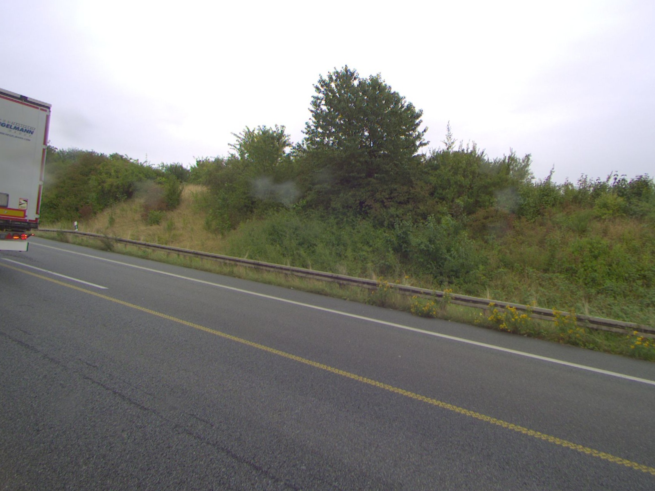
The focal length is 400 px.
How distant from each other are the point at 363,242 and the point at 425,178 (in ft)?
16.8

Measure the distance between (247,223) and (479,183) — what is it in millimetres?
14512

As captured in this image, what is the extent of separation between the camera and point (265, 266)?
1683 cm

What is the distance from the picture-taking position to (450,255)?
55.3 ft

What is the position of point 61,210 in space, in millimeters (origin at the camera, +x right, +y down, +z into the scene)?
(-22972, -2872, 36643)

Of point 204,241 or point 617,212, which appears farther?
point 204,241

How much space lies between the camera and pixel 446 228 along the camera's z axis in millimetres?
19928

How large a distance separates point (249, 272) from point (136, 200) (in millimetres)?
24681

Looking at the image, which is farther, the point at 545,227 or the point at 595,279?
the point at 545,227

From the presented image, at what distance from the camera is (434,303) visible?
1155 centimetres

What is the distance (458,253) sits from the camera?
1722 centimetres

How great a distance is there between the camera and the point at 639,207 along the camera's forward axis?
1735cm

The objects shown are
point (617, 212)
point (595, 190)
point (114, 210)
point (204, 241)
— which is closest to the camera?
point (617, 212)

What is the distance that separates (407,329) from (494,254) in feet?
32.9

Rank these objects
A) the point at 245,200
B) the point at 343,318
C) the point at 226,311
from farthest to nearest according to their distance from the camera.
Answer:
the point at 245,200 > the point at 343,318 > the point at 226,311

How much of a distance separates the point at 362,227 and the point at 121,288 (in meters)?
12.3

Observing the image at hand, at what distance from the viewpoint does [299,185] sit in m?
28.3

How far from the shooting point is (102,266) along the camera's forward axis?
1428 cm

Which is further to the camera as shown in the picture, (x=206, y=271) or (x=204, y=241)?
(x=204, y=241)

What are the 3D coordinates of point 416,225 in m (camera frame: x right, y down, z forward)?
(4.53, -0.98, 20.41)

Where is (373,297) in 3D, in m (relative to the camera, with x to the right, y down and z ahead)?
(1.55, 1.70, 13.52)

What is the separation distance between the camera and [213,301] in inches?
388

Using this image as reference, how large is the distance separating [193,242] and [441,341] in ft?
69.9
